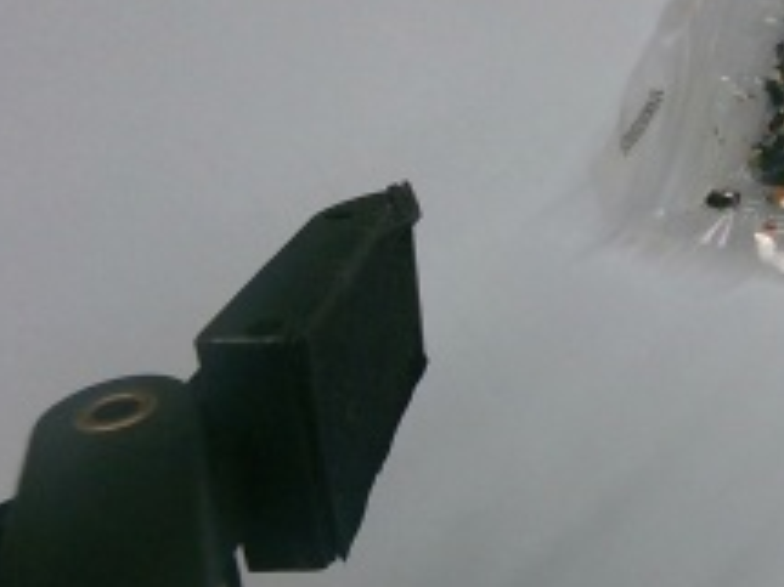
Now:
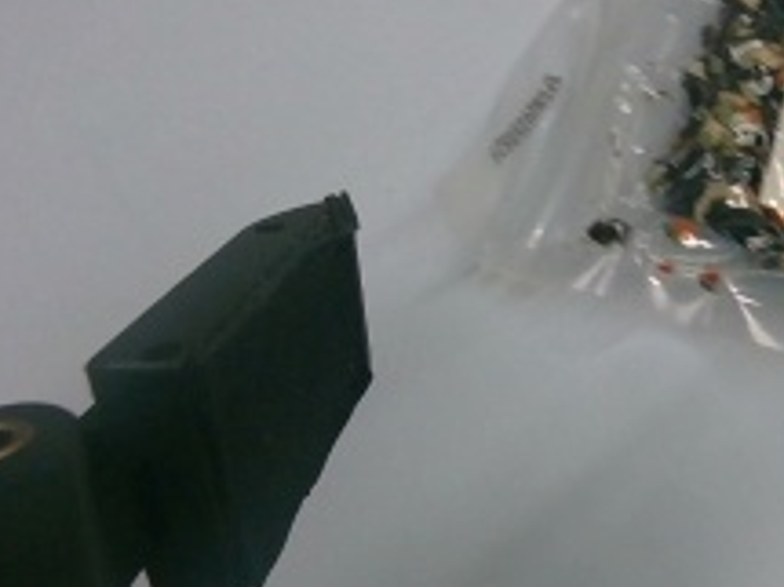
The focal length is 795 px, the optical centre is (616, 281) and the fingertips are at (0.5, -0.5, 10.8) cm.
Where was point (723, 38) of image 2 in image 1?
out of view
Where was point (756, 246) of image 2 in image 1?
out of view
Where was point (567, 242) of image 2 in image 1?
[689, 209]
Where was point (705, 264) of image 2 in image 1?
out of view
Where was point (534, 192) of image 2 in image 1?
[656, 175]
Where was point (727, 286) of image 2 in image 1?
out of view
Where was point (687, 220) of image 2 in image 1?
[783, 189]
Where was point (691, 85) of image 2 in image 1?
[772, 89]
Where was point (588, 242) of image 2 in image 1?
[707, 208]
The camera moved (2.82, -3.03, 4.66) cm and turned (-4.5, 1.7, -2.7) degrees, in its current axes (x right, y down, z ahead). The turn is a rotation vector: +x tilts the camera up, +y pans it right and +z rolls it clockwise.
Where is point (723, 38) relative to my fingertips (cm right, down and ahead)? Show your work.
In image 1: out of view, so can't triangulate
Depth by eye ≈ 23.1 cm
Right of the camera = (x - centre x) · depth / focal length = (723 - 616) · 23.1 / 795 = 3.1 cm
Down from the camera = (y - centre y) · depth / focal length = (38 - 281) · 23.1 / 795 = -7.1 cm
From the fingertips = (right, down, depth) - fingertips = (3.1, -7.1, 23.1) - (0.5, -0.5, 10.8) = (2.6, -6.6, 12.3) cm
Between the fingers? no
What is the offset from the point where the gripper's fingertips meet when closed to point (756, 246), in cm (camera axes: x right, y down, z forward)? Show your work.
In image 1: out of view, so can't triangulate
Depth by eye ≈ 19.5 cm
Right of the camera = (x - centre x) · depth / focal length = (756 - 616) · 19.5 / 795 = 3.4 cm
Down from the camera = (y - centre y) · depth / focal length = (246 - 281) · 19.5 / 795 = -0.9 cm
From the fingertips = (right, down, depth) - fingertips = (3.4, -0.9, 19.5) - (0.5, -0.5, 10.8) = (2.9, -0.4, 8.7) cm
Between the fingers? no
